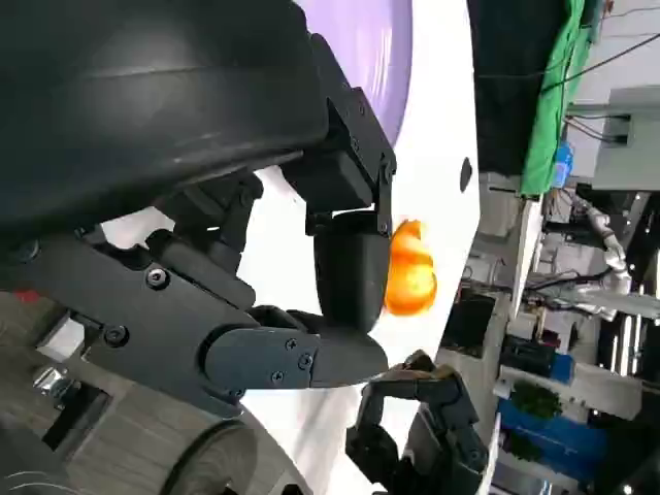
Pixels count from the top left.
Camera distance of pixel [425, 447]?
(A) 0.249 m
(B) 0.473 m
(A) 0.249 m
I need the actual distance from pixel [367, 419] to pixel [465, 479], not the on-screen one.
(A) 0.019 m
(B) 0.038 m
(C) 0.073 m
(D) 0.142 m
(C) 0.073 m
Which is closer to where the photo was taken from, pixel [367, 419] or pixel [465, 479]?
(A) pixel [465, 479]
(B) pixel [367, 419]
(A) pixel [465, 479]
